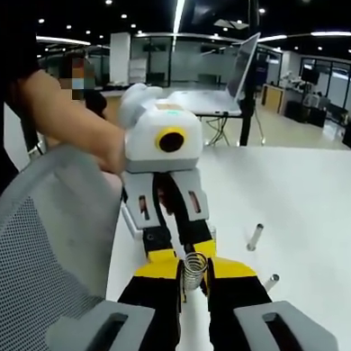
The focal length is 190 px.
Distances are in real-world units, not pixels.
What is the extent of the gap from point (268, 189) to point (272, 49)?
6.302m

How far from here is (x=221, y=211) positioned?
379 mm

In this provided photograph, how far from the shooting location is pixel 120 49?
4523mm

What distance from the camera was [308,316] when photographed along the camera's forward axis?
16.7cm

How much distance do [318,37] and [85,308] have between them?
19.244 ft

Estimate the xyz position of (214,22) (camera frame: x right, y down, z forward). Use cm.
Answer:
(95.9, -408.2, 379.5)

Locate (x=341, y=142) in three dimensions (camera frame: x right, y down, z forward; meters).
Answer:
(3.691, -0.746, 3.005)

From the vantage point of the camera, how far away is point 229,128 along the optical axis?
114.69 inches

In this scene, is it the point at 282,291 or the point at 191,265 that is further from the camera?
the point at 282,291

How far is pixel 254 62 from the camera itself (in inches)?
21.67

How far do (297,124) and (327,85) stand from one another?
224.8 centimetres

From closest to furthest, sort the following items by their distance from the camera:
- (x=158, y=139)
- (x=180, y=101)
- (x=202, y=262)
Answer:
(x=202, y=262)
(x=158, y=139)
(x=180, y=101)

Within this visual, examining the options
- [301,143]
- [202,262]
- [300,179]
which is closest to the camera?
[202,262]

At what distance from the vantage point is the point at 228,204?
0.399m

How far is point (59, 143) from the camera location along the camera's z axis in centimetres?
27.1

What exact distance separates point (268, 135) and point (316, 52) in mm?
4306

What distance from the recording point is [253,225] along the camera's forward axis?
34.2 cm

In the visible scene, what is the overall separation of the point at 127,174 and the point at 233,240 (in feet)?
0.755

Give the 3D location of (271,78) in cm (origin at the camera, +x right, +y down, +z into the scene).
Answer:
(291.0, -304.1, 478.2)

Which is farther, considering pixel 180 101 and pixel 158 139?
pixel 180 101

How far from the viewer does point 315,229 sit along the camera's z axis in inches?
12.36

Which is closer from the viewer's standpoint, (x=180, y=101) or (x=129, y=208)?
(x=129, y=208)

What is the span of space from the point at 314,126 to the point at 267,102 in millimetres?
1443
